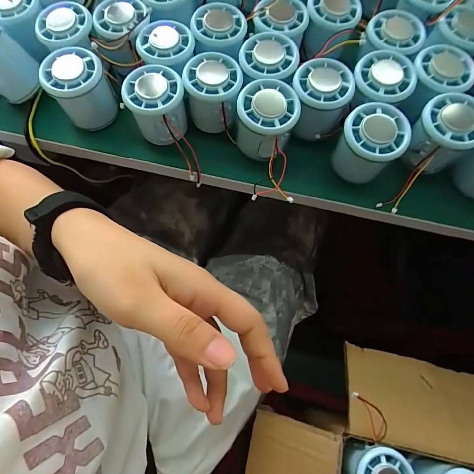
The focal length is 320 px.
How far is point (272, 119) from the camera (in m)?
0.28
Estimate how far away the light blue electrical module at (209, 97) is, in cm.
31.7
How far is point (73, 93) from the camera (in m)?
0.29
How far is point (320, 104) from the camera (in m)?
0.29
